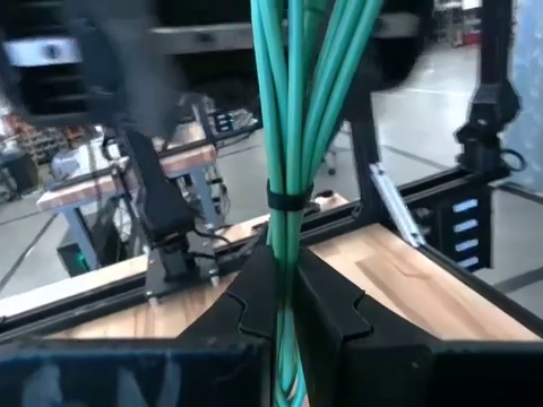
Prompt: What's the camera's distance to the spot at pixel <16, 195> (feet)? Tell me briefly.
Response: Roughly 16.3ft.

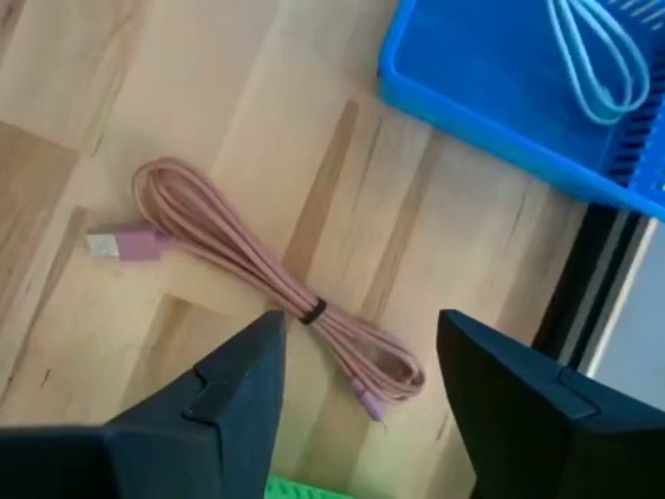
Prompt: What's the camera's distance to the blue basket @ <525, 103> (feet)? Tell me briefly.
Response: Roughly 0.7ft.

